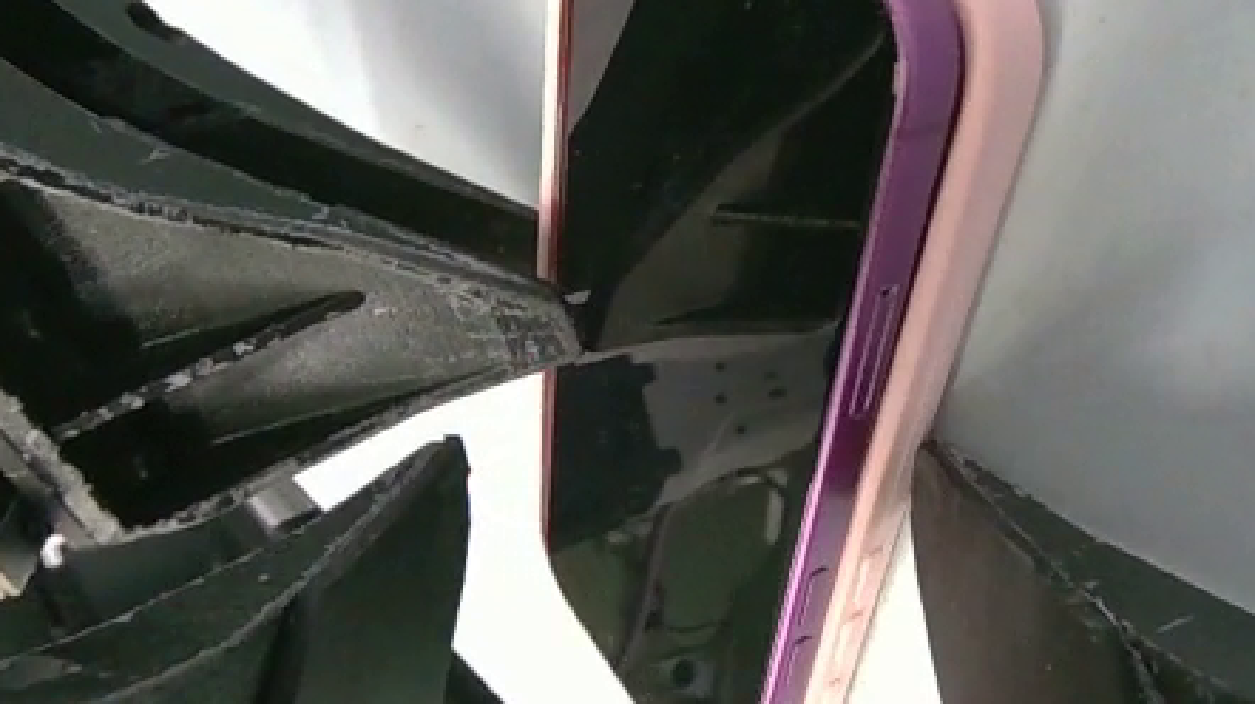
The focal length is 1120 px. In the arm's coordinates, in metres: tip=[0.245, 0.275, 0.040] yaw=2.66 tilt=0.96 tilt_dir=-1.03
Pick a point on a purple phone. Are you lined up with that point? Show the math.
Purple phone: pixel (759, 61)
Where the gripper would land if lowered vertically: (732, 443)
Error right in the image ≈ 0.004 m
Error up in the image ≈ 0.053 m
Image right, in the arm's axes = (cos(yaw), sin(yaw)) = (cos(2.66), sin(2.66)) = (-0.886, 0.463)
Image up, in the arm's axes = (-sin(yaw), cos(yaw)) = (-0.463, -0.886)
Move = error right × image right + error up × image up = 0.004 × (-0.886, 0.463) + 0.053 × (-0.463, -0.886) = (-0.028, -0.045) m
Goal = tip + move = (0.245, 0.275) + (-0.028, -0.045) = (0.217, 0.230) m
Distance to move = √((-0.028)² + (-0.045)²) = 0.053 m
Lined up (within 0.02 m)? 0.053 ≥ 0.02, so no
